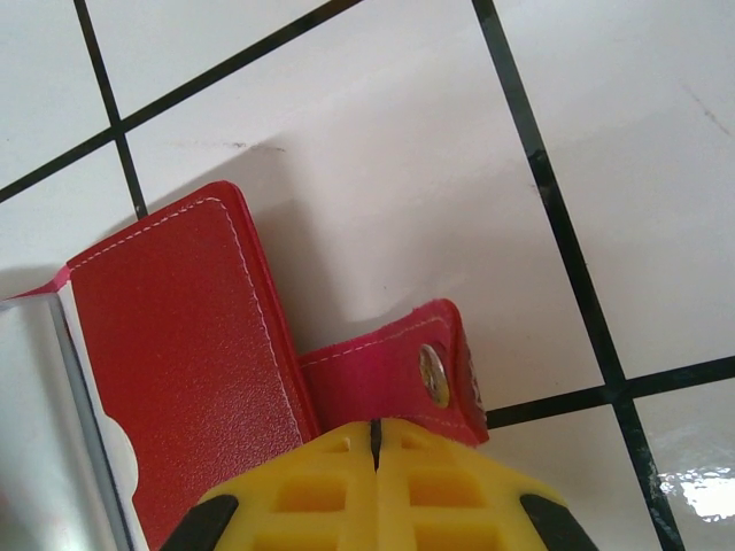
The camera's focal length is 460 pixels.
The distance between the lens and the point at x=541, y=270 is 4 inches.
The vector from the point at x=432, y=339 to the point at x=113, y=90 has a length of 4 inches.
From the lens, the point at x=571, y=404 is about 4 inches away.
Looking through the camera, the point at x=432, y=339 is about 4 inches away.
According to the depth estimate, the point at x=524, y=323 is 4 inches from the camera.
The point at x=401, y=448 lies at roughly 3 inches from the camera.
